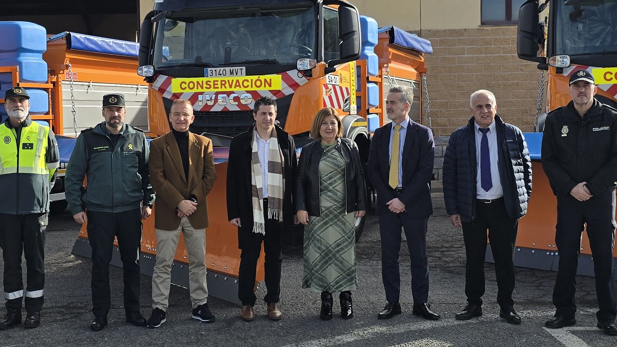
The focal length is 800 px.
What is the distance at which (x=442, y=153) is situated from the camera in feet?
33.9

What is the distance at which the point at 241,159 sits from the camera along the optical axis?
19.4 ft

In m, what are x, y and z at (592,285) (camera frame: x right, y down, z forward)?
(2.38, 0.93, 6.87)

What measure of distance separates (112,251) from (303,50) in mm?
3020

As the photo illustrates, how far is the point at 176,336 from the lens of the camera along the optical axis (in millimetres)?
5517

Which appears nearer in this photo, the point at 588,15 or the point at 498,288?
the point at 498,288

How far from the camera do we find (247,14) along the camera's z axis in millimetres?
8305

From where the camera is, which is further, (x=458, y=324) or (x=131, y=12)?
(x=131, y=12)

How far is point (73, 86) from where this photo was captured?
10.8 metres

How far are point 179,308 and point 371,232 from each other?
4.12 meters

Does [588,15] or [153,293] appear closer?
[153,293]

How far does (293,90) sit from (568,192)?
321 centimetres

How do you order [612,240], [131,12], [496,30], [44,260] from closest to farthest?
[612,240] < [44,260] < [496,30] < [131,12]

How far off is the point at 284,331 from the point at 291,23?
369 centimetres

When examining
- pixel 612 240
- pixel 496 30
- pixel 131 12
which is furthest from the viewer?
pixel 131 12

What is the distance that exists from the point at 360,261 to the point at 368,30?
3035 mm

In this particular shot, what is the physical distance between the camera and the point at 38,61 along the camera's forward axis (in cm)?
1010

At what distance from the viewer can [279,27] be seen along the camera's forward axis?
8202 millimetres

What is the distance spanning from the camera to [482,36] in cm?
1789

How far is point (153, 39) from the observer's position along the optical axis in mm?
8474

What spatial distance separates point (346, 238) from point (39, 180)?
2329 mm

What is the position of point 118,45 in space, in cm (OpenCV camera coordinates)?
(-286, -193, 1179)

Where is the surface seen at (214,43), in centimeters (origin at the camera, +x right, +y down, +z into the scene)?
(-99, -137, 831)
